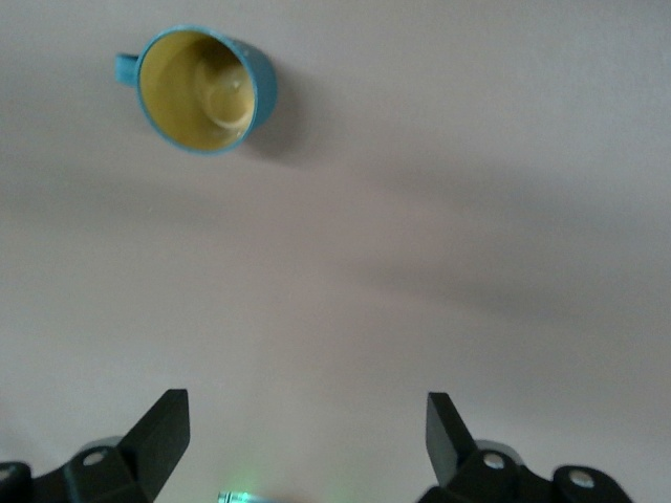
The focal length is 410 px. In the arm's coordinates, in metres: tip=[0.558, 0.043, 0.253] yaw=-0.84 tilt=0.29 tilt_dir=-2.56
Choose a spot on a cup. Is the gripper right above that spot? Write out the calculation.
Cup: at (206, 86)
Going straight down, the gripper lands at: (336, 210)
Offset right in the picture ≈ -0.115 m
Offset up in the picture ≈ 0.115 m
Picture right, in the arm's axes = (cos(yaw), sin(yaw)) = (cos(-0.84), sin(-0.84)) = (0.667, -0.745)
Picture up, in the arm's axes = (-sin(yaw), cos(yaw)) = (0.745, 0.667)
Move = offset right · picture right + offset up · picture up = -0.115 · (0.667, -0.745) + 0.115 · (0.745, 0.667) = (0.009, 0.162) m
Goal = tip + move = (0.558, 0.043) + (0.009, 0.162) = (0.567, 0.205) m
Distance to move = √(0.009² + 0.162²) = 0.162 m
Lined up (within 0.02 m)? 0.162 ≥ 0.02, so no
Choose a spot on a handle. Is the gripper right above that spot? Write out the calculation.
Handle: at (127, 62)
Going straight down, the gripper lands at: (336, 210)
Offset right in the picture ≈ -0.142 m
Offset up in the picture ≈ 0.132 m
Picture right, in the arm's axes = (cos(yaw), sin(yaw)) = (cos(-0.84), sin(-0.84)) = (0.667, -0.745)
Picture up, in the arm's axes = (-sin(yaw), cos(yaw)) = (0.745, 0.667)
Move = offset right · picture right + offset up · picture up = -0.142 · (0.667, -0.745) + 0.132 · (0.745, 0.667) = (0.004, 0.194) m
Goal = tip + move = (0.558, 0.043) + (0.004, 0.194) = (0.562, 0.237) m
Distance to move = √(0.004² + 0.194²) = 0.194 m
Lined up (within 0.02 m)? 0.194 ≥ 0.02, so no
